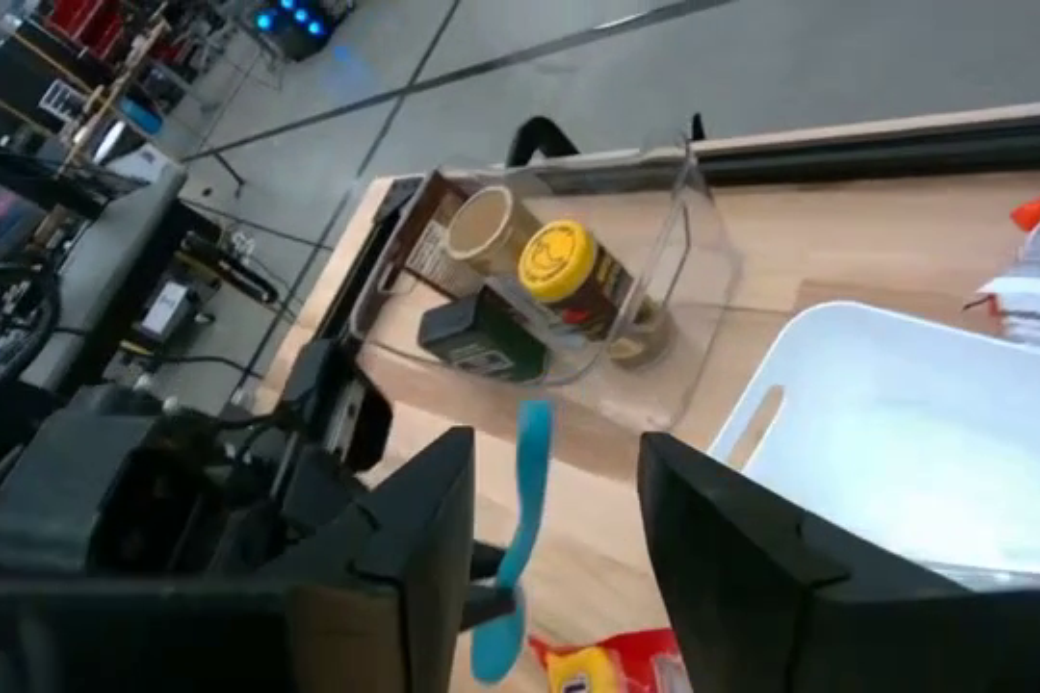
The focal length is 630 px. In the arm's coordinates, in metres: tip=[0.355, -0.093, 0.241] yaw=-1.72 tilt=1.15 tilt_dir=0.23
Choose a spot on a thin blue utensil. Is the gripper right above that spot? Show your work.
Thin blue utensil: at (497, 638)
Spot straight below the gripper: (904, 666)
Gap right in the picture ≈ -0.083 m
Gap up in the picture ≈ -0.003 m
Picture right, in the arm's axes = (cos(yaw), sin(yaw)) = (cos(-1.72), sin(-1.72)) = (-0.149, -0.989)
Picture up, in the arm's axes = (-sin(yaw), cos(yaw)) = (0.989, -0.149)
Move = gap right × picture right + gap up × picture up = -0.083 × (-0.149, -0.989) + (-0.003) × (0.989, -0.149) = (0.009, 0.083) m
New position = tip + move = (0.355, -0.093) + (0.009, 0.083) = (0.364, -0.010) m
Length of the move = √(0.009² + 0.083²) = 0.083 m
Lined up (within 0.02 m)? 0.083 ≥ 0.02, so no
